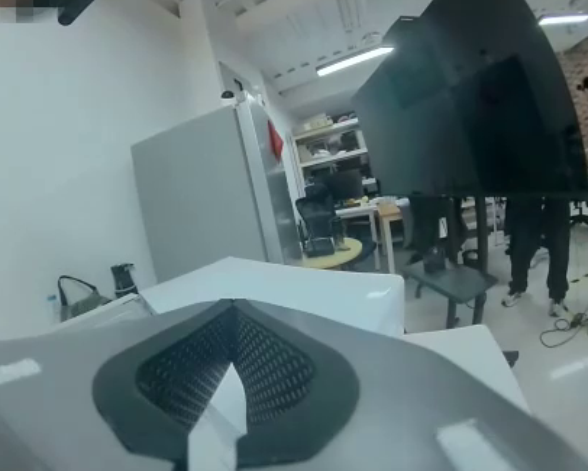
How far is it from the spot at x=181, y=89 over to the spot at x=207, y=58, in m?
Approx. 0.301 m
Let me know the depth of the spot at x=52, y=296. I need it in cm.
Approx. 47.5 cm
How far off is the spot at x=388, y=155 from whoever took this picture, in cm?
Approx. 126.2 cm
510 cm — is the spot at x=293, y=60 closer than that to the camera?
Yes
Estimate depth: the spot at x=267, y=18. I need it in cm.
Approx. 144.8 cm
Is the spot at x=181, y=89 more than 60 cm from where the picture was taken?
Yes
